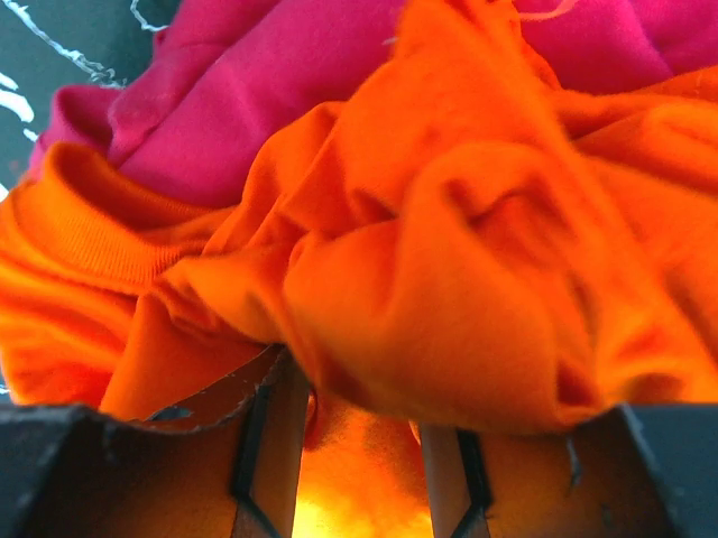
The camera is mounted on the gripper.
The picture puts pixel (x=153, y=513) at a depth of 4.7 cm.
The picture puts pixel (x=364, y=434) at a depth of 12.7 cm.
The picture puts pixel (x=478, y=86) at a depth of 9.1 cm.
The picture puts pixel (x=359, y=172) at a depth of 9.7 cm.
